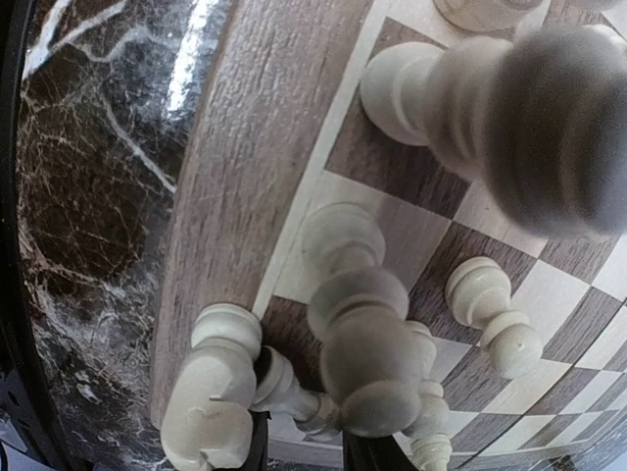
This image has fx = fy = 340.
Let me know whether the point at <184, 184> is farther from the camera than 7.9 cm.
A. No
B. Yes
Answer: A
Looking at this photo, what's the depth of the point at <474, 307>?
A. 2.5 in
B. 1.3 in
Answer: A
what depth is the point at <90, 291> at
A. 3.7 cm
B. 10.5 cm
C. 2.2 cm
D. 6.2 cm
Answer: B
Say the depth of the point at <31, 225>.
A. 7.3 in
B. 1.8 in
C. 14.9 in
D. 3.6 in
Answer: D
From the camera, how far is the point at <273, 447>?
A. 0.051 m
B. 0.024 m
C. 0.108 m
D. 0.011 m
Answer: C
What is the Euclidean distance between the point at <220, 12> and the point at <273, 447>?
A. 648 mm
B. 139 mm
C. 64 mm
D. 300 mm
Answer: B
